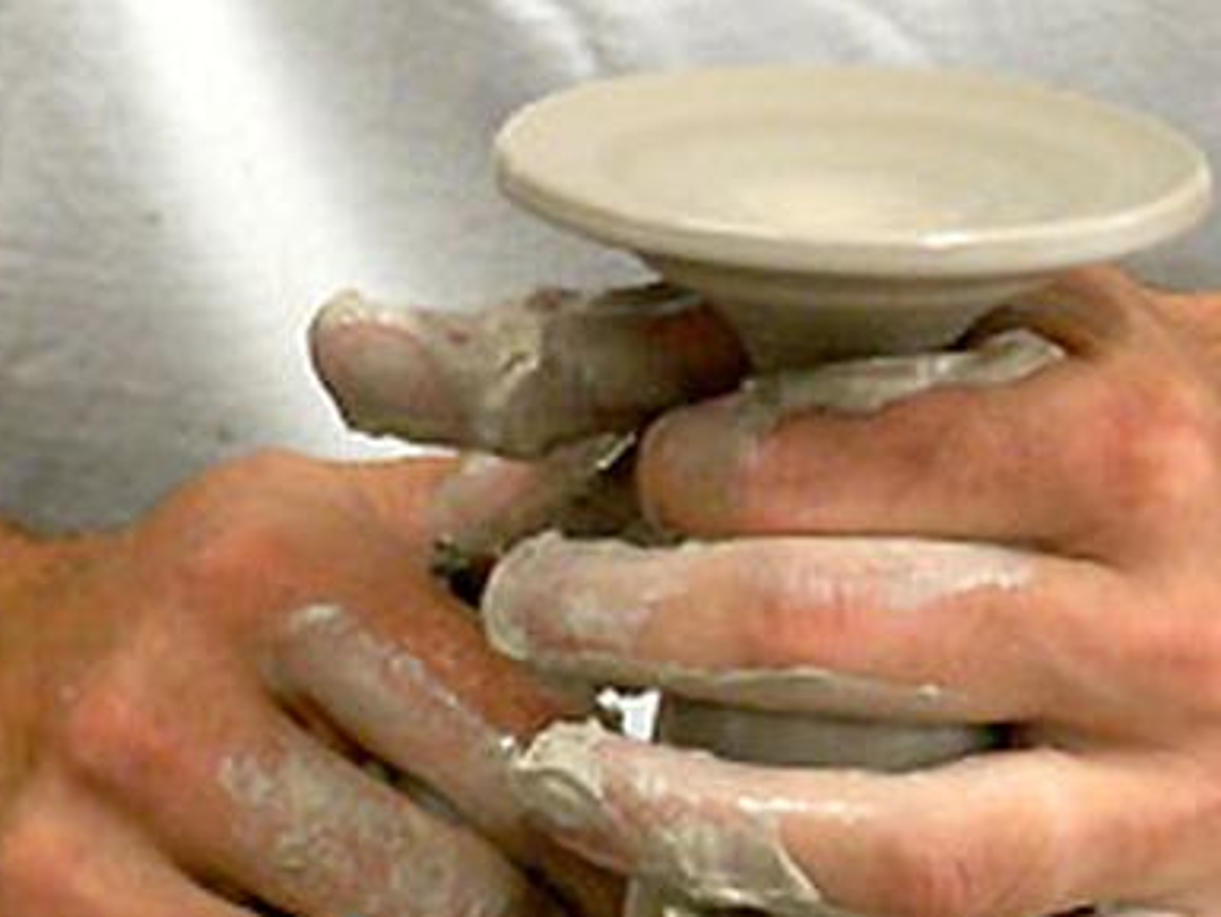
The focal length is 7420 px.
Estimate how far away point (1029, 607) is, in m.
0.925
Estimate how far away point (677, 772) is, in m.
0.902
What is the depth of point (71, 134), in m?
1.274
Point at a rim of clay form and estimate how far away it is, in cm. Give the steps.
Position in the image: (854, 172)
Edge pixels: (499, 153), (1203, 185)
Span in pixels = √((1203 − 499)² + (185 − 153)²) = 705 px
Real span ≈ 8.5 cm
Depth = focal length × real span / span in pixels = 7420 × 8.5 / 705 = 89.5 cm
